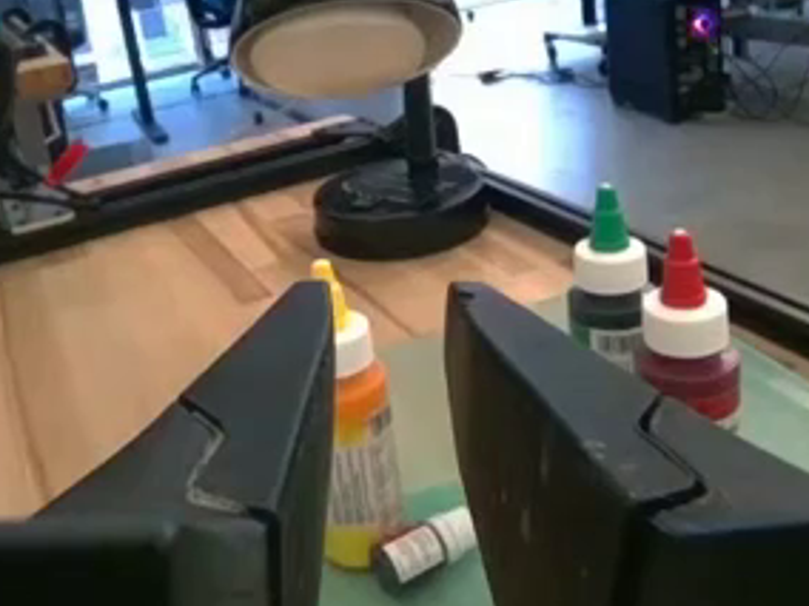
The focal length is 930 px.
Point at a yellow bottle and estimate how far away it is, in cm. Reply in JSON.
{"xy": [363, 476], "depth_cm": 34.0}
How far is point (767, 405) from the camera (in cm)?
41.0
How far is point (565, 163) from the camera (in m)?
3.23
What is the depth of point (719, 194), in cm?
285.6
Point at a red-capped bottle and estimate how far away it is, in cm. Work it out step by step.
Pixel: (685, 354)
Edge pixels: (645, 327), (727, 327)
Span in pixels = 727 - 645 = 82 px
Real span ≈ 2.6 cm
Depth = focal length × real span / span in pixels = 930 × 2.6 / 82 = 29.5 cm
